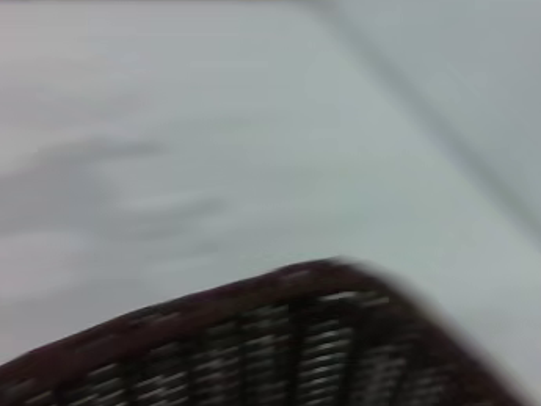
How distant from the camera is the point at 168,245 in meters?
0.650

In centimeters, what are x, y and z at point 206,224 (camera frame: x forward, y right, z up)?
(67.3, -4.5, -1.6)

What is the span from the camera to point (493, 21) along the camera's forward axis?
2.424 ft

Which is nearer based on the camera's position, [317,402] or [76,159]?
[317,402]

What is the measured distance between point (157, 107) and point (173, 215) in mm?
138

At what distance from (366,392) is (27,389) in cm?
17.1

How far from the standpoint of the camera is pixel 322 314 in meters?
0.468

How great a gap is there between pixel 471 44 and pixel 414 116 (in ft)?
0.320

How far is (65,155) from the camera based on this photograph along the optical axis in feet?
2.328

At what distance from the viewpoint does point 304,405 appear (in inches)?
19.29

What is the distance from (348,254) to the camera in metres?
0.671

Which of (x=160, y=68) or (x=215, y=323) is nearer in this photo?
(x=215, y=323)

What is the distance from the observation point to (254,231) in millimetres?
677

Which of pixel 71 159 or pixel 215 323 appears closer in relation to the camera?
pixel 215 323

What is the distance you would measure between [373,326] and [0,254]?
10.60 inches

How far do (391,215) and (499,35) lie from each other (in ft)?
0.545

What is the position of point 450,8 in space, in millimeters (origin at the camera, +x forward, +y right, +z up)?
(788, 150, 162)

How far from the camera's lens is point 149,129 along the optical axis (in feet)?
2.478

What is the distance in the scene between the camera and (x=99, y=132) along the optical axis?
2.428 feet

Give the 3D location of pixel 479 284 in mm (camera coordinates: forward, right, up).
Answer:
(670, 149, -58)

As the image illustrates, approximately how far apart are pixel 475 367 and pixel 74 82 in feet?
1.539
